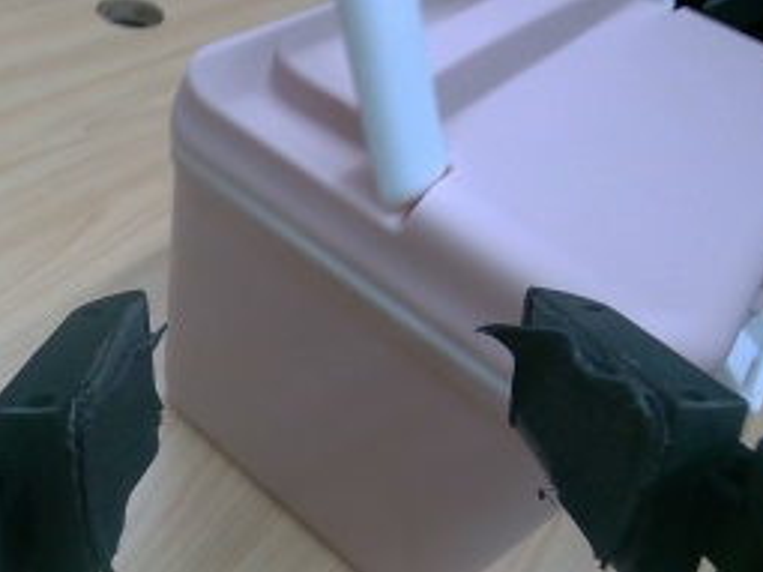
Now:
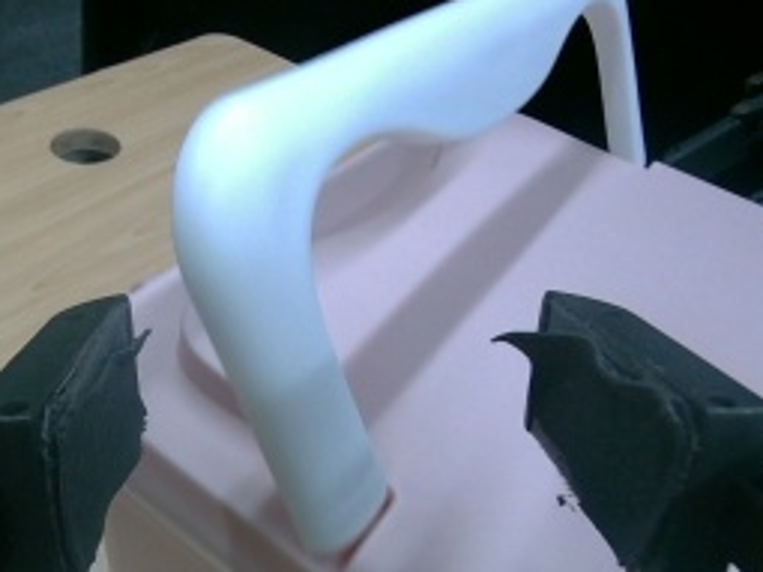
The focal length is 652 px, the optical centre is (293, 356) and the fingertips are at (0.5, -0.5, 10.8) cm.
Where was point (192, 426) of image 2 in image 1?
[279, 126]
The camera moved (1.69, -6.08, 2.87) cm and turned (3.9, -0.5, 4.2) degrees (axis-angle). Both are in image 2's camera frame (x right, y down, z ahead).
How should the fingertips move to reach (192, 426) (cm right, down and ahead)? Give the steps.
Same point in image 1: (279, 126)
Lens distortion: small
Corrected for the turn = (279, 126) rotated by (-3.9, 0.5, -4.2) degrees = (270, 176)
Shift in y = 176 − 426 = -250 px
Pixels from centre = 176 − 356 = -180 px
Depth = (focal length × move down − pixels from centre × move ahead) ÷ shift = (652 × (-6.08) − (-180) × 2.87) ÷ (-250) = (-3964.16 − (-516.6)) ÷ (-250) = -3447.56 ÷ (-250) = 13.8 cm
Right of the camera = (x − centre x) × depth ÷ focal length = (192 − 293) × 13.8 ÷ 652 = -2.1 cm
Down from the camera = (y − centre y) × depth ÷ focal length = (426 − 356) × 13.8 ÷ 652 = 1.5 cm
Offset = (right, down, depth) − fingertips = (-2.1, 1.5, 13.8) − (0.5, -0.5, 10.8) = (-2.6, 2.0, 3.0) cm
Between the fingers? no
